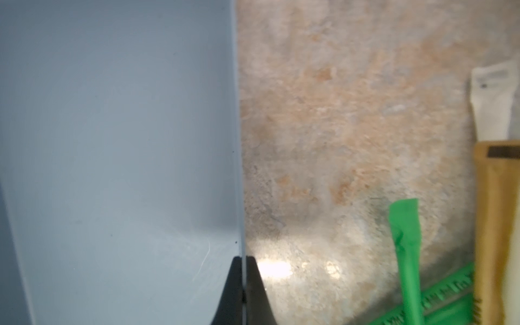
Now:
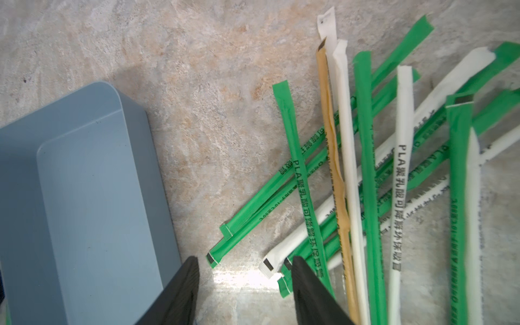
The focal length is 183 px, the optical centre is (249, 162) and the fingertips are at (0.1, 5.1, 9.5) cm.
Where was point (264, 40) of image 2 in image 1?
[364, 102]
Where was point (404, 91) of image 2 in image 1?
out of view
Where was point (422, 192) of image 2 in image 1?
out of view
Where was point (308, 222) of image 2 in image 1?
out of view
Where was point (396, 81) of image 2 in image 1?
out of view
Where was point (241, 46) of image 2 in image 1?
[320, 107]
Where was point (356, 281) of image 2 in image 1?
out of view
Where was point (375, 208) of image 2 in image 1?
out of view
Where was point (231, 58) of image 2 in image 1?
[300, 128]
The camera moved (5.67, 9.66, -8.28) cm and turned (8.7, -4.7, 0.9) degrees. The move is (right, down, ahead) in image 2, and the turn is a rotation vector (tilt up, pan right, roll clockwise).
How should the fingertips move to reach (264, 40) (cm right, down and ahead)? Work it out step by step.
Same point in image 1: (364, 102)
Lens distortion: small
Without the rotation = (364, 102) rotated by (-8.7, 4.7, -0.9) degrees = (380, 127)
Shift in x = 380 − 264 = 116 px
Pixels from centre = 380 − 249 = 131 px
Depth = (focal length × move right − pixels from centre × move ahead) ÷ shift = (183 × 5.67 − 131 × (-8.28)) ÷ 116 = (1037.61 − (-1084.68)) ÷ 116 = 2122.29 ÷ 116 = 18.3 cm
Right of the camera ≈ 1.5 cm
Down from the camera ≈ -11.4 cm
Offset = (right, down, depth) − fingertips = (1.5, -11.4, 18.3) − (0.1, 5.1, 9.5) = (1.4, -16.5, 8.8) cm
Is that point where the fingertips would close? no
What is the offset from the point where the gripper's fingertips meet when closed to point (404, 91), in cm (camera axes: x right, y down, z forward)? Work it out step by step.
Same point in image 1: out of view, so can't triangulate
Depth ≈ 13.4 cm
Right of the camera ≈ 11.4 cm
Down from the camera ≈ -4.9 cm
Offset = (right, down, depth) − fingertips = (11.4, -4.9, 13.4) − (0.1, 5.1, 9.5) = (11.3, -10.0, 3.9) cm
Is that point where the fingertips would close? no
